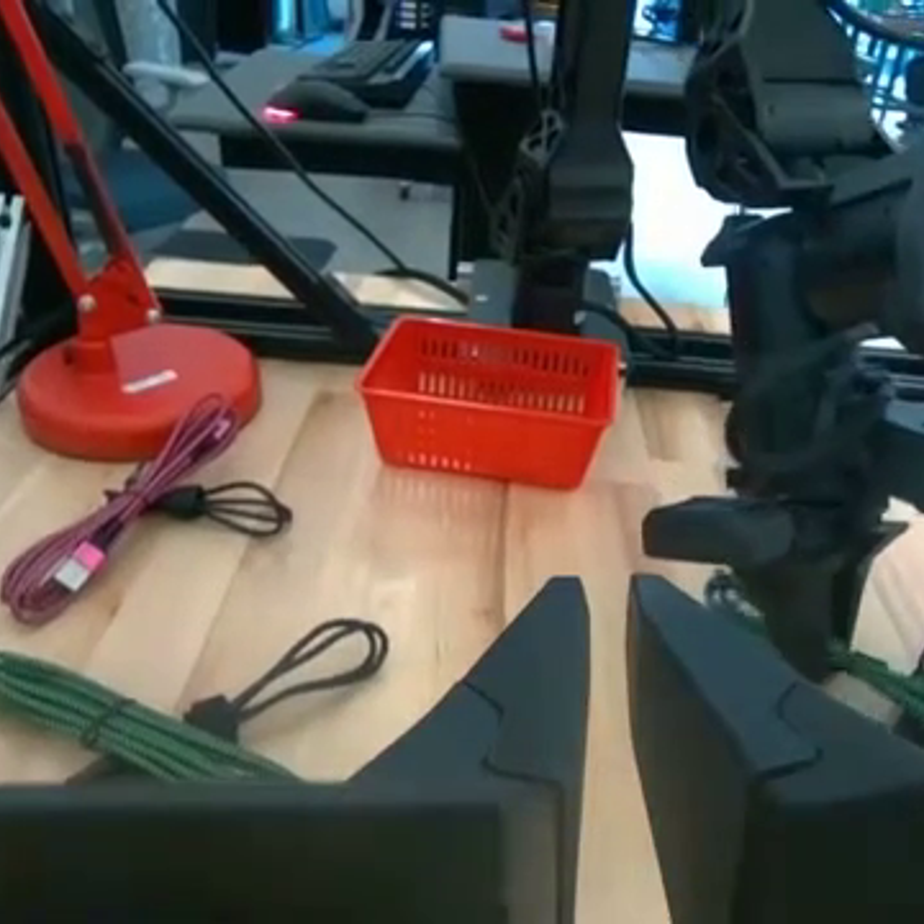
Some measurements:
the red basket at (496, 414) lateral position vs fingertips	left 3.1cm
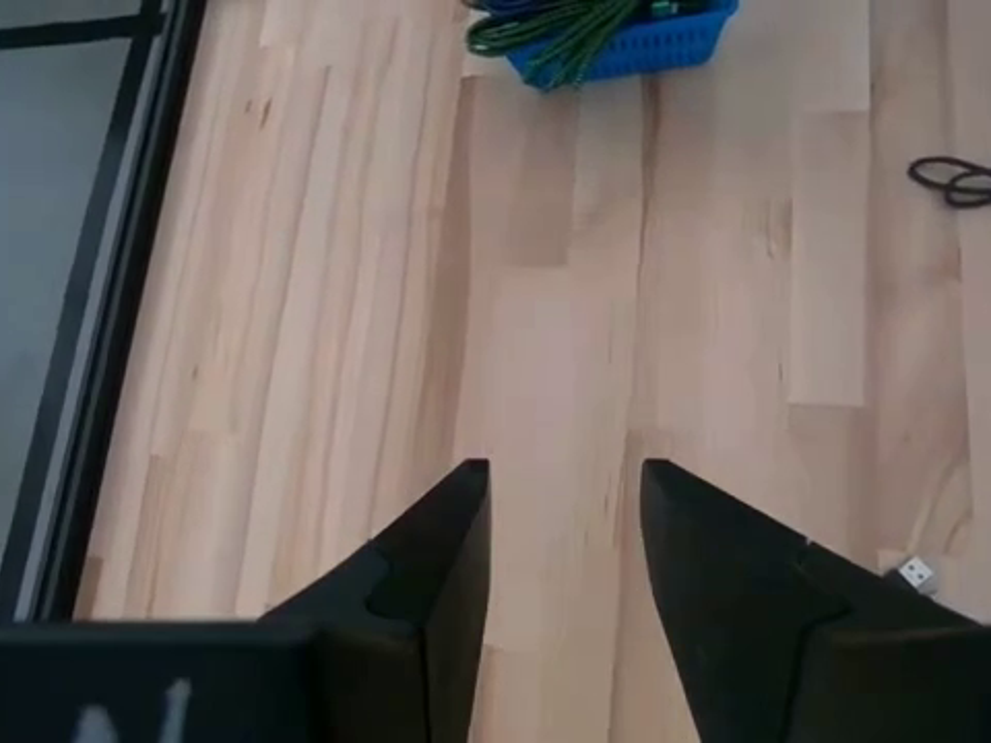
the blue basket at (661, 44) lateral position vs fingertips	right 8.5cm
